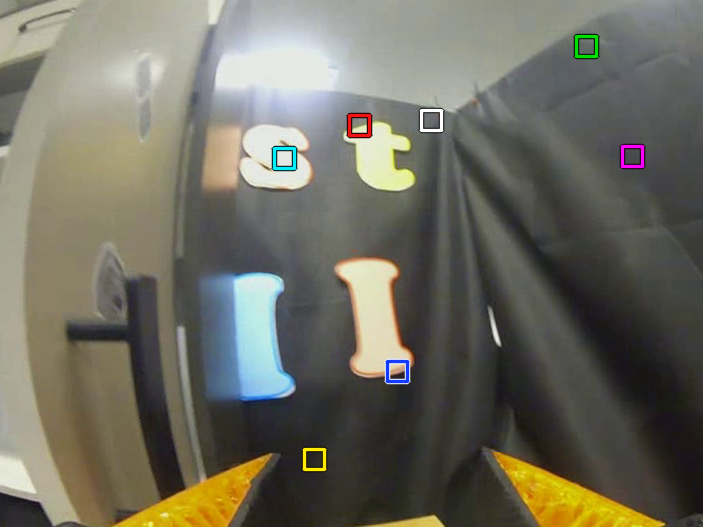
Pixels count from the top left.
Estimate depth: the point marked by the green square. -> 647 mm
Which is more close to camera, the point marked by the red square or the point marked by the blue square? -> The point marked by the blue square
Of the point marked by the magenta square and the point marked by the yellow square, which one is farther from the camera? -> The point marked by the yellow square
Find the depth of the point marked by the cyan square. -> 966 mm
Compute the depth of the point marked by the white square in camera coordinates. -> 1261 mm
